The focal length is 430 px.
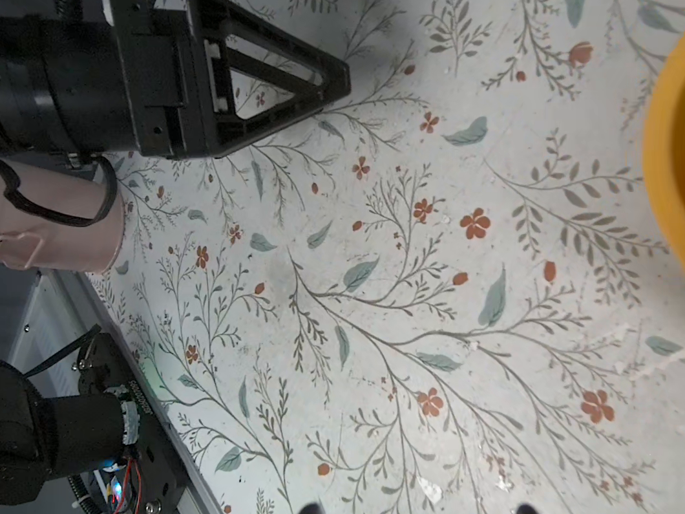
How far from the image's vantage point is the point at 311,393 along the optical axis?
0.969 ft

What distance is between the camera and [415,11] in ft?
0.91

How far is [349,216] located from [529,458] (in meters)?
0.17

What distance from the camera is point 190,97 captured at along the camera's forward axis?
0.20 meters

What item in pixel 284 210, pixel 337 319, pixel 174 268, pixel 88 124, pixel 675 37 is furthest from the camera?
pixel 174 268

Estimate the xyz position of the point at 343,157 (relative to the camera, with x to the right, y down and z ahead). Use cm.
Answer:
(0.3, -6.2, 30.4)

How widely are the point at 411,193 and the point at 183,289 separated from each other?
243mm

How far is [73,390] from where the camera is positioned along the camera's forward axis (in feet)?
1.75

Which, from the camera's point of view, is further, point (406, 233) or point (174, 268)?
point (174, 268)

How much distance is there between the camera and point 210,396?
14.53 inches

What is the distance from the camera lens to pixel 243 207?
1.212 feet

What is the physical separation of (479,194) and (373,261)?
78mm

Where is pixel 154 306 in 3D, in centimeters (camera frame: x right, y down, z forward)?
(-16.8, 4.5, 44.3)

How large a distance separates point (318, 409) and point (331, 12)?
26.0 cm

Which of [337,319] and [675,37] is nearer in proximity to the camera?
[675,37]

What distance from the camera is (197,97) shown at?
20.3 cm

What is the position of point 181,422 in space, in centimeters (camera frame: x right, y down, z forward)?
(-13.1, 13.1, 39.1)

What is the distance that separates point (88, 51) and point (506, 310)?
21.9 centimetres

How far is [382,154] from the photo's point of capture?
0.28 meters

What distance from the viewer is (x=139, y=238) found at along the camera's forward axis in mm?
479

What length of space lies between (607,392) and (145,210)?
17.32 inches

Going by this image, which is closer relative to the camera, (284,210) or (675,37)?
(675,37)

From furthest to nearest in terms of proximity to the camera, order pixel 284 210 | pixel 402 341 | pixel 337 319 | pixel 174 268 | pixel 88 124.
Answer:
pixel 174 268
pixel 284 210
pixel 337 319
pixel 402 341
pixel 88 124
